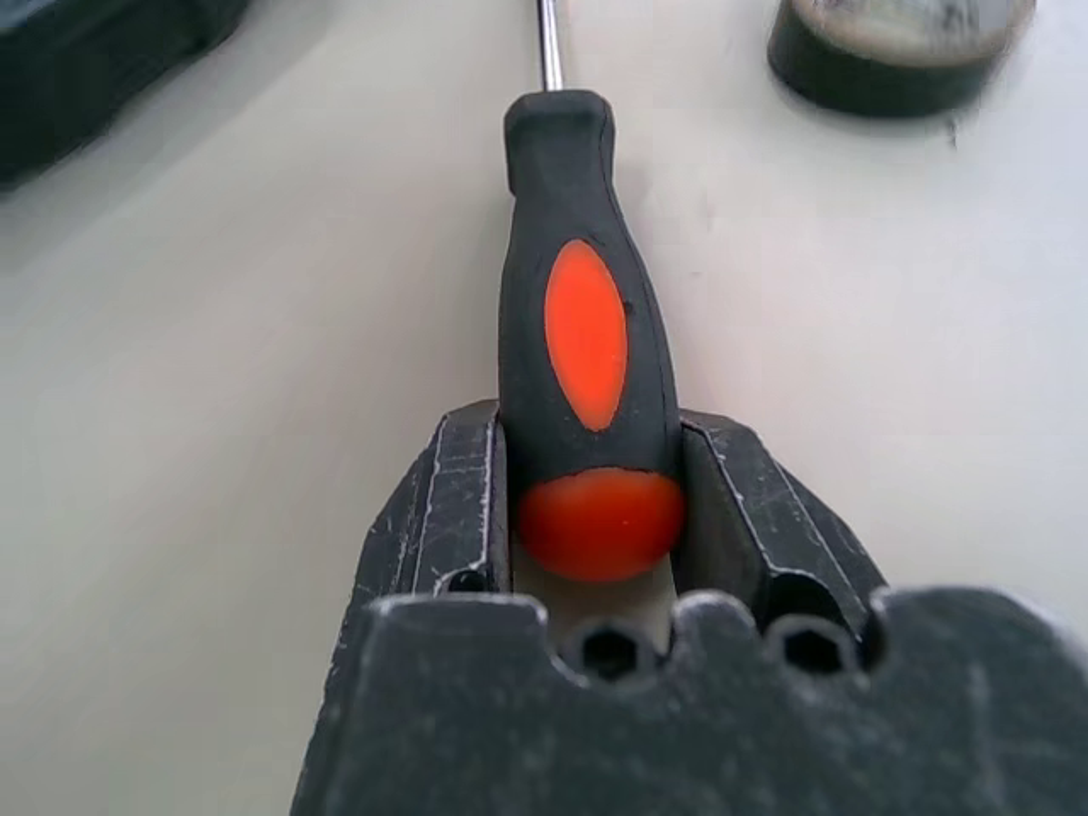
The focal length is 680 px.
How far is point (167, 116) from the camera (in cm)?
15.9
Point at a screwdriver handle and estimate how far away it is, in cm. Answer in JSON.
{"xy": [587, 391], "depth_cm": 8.5}
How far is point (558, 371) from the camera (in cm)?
8.7
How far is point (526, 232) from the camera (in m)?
0.102
